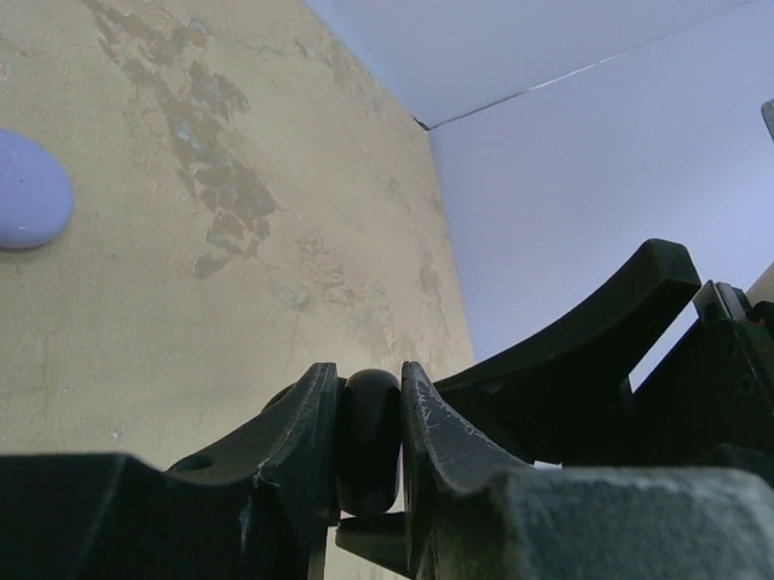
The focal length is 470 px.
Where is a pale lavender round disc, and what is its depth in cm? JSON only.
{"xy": [36, 190], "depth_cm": 19.6}
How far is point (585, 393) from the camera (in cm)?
15.5
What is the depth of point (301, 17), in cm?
50.6
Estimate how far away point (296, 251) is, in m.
0.396
